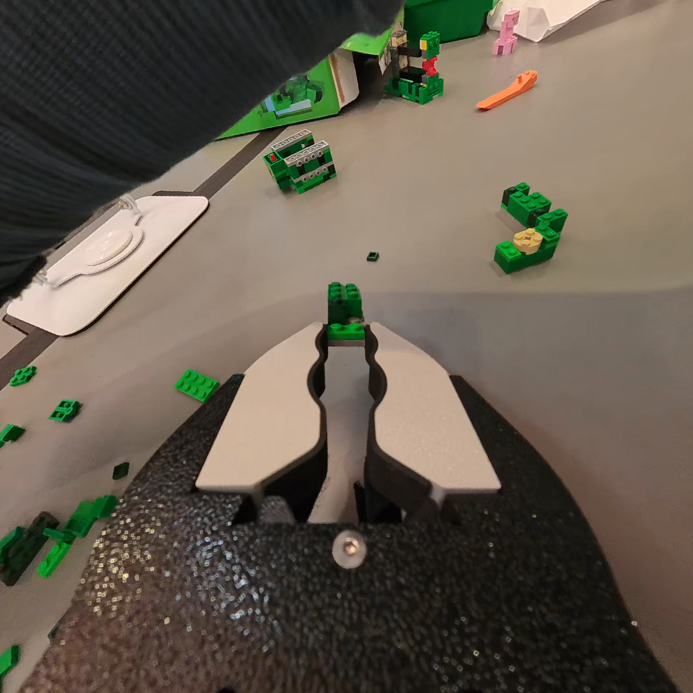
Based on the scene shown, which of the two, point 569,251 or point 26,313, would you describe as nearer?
point 569,251

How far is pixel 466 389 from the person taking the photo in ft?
0.293

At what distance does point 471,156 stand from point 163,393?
34.7cm

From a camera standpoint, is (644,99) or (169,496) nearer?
(169,496)

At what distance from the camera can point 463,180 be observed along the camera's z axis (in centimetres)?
26.8

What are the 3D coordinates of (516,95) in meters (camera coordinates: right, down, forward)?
(0.192, -0.284, 0.328)

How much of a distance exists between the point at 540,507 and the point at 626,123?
1.200 feet

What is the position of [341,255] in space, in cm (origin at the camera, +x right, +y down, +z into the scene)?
(-0.4, -7.8, 25.1)

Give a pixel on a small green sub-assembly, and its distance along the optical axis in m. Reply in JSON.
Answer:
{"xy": [345, 311], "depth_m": 0.131}

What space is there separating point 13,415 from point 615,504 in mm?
400

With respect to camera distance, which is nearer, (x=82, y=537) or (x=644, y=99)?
(x=82, y=537)

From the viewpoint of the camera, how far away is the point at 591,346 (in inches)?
6.20

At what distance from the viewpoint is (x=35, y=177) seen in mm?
87

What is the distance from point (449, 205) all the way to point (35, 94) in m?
0.253

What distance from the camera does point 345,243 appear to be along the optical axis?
259mm

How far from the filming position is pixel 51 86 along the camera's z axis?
73 millimetres

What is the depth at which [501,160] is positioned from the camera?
0.888ft

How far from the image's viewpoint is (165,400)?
0.682 ft
